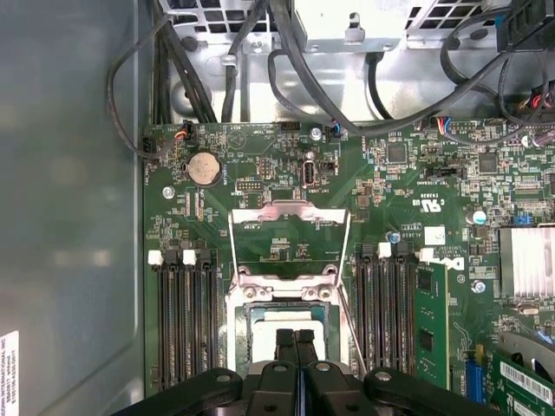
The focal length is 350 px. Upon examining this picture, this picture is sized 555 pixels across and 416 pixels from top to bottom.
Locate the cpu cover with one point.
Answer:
(290,209)

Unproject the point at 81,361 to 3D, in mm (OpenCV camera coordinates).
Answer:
(-87, 68, 153)

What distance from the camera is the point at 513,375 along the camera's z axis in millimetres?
175

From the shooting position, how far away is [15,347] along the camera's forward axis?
11.5 centimetres

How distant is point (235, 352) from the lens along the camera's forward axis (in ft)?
0.701

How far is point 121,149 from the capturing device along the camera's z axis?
197 millimetres

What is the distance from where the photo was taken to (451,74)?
0.208 meters

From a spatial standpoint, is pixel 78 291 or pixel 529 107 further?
pixel 529 107

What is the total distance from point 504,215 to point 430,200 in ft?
0.157

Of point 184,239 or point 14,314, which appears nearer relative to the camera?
point 14,314

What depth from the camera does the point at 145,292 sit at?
215mm

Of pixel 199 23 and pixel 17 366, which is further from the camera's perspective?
pixel 199 23

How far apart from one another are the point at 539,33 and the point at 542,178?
9.7 cm

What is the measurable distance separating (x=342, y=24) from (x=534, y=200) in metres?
0.173

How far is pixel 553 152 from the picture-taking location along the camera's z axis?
0.218 m

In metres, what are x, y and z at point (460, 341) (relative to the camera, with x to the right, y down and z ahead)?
(0.116, 0.082, 0.214)

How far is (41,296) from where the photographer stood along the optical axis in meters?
0.128

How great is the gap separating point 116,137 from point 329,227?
13.5 cm
